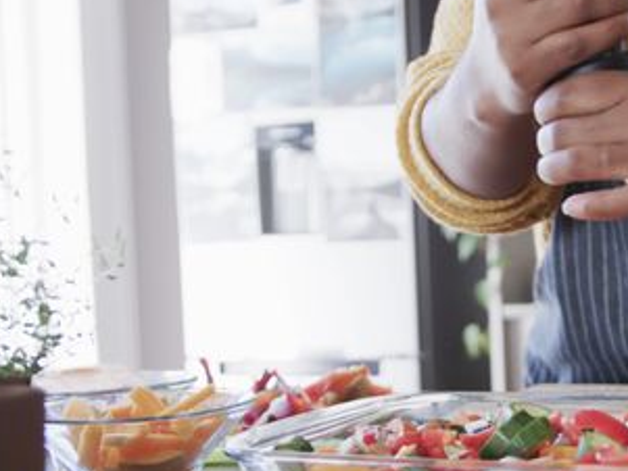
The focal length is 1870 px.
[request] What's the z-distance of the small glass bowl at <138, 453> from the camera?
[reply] 102.4 cm
